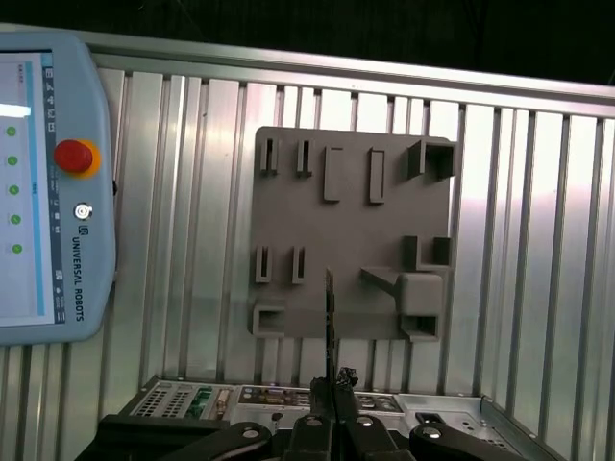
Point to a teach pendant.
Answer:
[58,192]

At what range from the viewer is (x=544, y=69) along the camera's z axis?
4.088 ft

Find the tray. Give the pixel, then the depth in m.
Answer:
(356, 230), 0.397 m

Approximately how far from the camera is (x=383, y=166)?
38.8cm

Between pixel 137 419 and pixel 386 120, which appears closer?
pixel 137 419

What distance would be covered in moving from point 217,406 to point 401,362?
7.65 inches

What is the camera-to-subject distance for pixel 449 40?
4.032 feet

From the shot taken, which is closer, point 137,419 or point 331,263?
point 137,419

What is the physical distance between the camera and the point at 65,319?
354mm

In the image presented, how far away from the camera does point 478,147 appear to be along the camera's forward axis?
16.16 inches

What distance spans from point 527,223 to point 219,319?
0.35m

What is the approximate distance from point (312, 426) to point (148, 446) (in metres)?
0.20

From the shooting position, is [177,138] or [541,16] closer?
[177,138]

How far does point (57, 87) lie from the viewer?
35.3cm

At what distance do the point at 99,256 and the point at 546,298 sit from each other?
46.4 centimetres

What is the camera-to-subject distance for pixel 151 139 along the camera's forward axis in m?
0.39

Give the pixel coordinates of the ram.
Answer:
(330, 323)

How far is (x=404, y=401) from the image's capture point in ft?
1.29

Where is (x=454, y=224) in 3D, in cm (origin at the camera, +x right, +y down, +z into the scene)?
(15.8, -1.1, 41.1)

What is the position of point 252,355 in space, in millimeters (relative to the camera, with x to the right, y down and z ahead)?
(-58, 127, 397)
